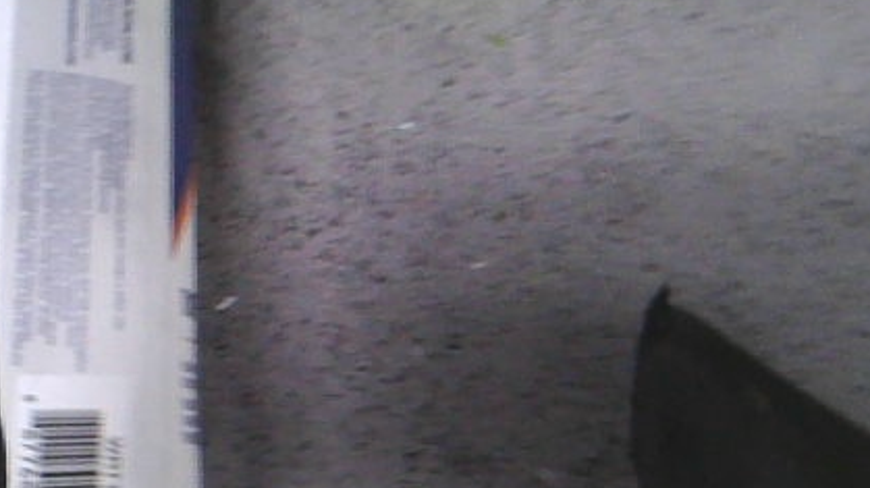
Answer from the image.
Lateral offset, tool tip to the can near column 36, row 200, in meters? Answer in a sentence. My estimate is 0.06 m left.
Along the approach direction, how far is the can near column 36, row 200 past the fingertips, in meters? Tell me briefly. Around 0.10 m to go.
